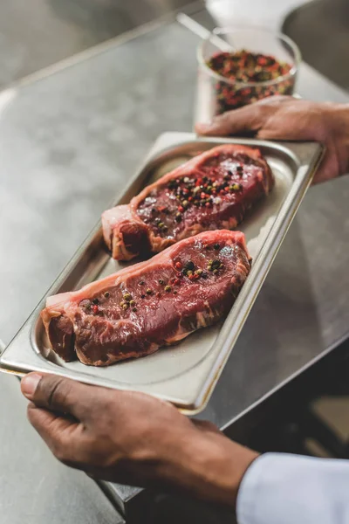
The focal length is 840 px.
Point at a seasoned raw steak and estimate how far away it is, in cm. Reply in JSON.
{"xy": [149, 301], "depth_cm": 67.0}
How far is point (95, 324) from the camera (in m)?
0.653
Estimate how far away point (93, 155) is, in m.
0.935
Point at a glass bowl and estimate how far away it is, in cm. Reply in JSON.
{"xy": [239, 88], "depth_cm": 86.0}
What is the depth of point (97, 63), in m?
1.077
